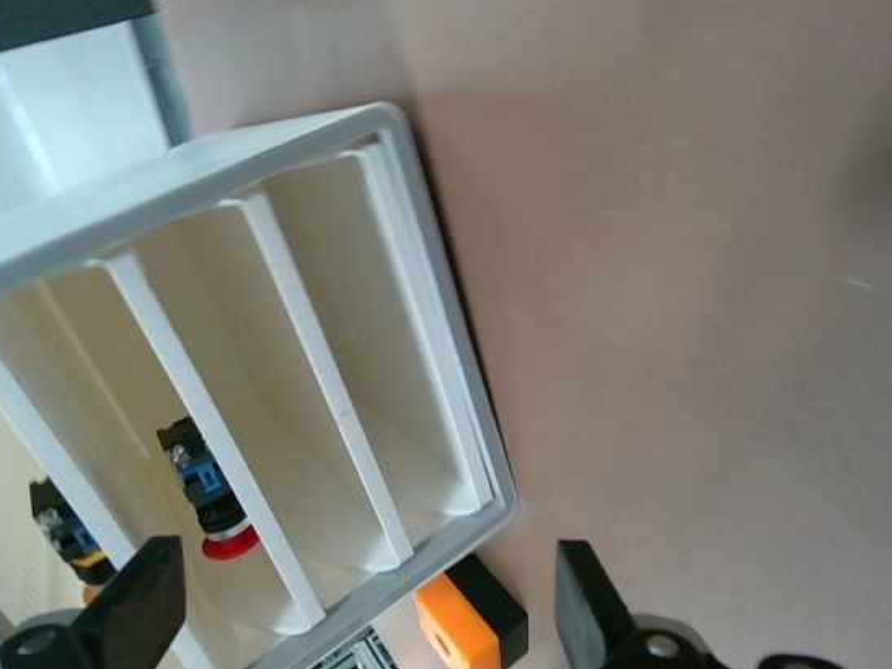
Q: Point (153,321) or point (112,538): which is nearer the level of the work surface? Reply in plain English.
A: Point (153,321) is lower.
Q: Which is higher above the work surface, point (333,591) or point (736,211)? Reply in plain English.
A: Point (333,591) is higher.
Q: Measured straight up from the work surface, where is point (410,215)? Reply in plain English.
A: It's 0.7 inches up.
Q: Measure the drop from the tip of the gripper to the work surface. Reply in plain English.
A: The tips are 5.8 inches up.
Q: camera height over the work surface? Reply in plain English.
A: The camera is at 6.8 inches.
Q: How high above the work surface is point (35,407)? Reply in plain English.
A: Its height is 8.6 inches.
